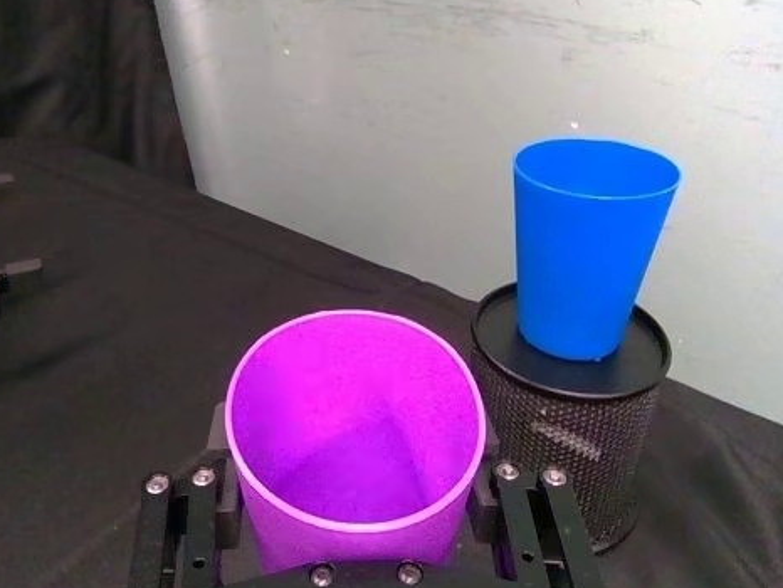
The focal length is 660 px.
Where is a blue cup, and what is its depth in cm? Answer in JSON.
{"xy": [588, 264], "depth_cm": 25.5}
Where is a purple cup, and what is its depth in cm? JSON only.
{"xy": [357, 415], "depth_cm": 17.1}
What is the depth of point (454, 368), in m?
0.152
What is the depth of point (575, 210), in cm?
24.7
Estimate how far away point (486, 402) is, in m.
0.296
